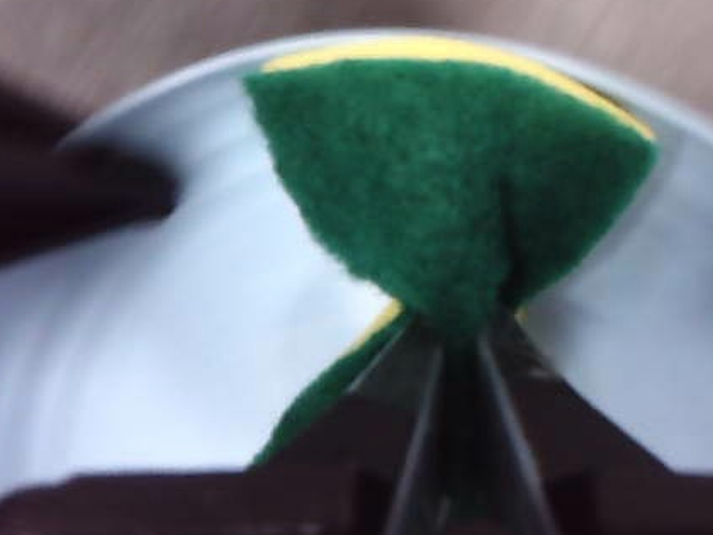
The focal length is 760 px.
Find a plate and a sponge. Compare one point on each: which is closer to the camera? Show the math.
Plate: at (94, 389), depth ~ 20.6 cm
Sponge: at (459, 170), depth ~ 12.3 cm
Comparison: 12.3 < 20.6
Answer: sponge
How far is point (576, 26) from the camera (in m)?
0.293
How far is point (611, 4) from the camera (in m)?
0.296
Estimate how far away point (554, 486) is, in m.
0.072
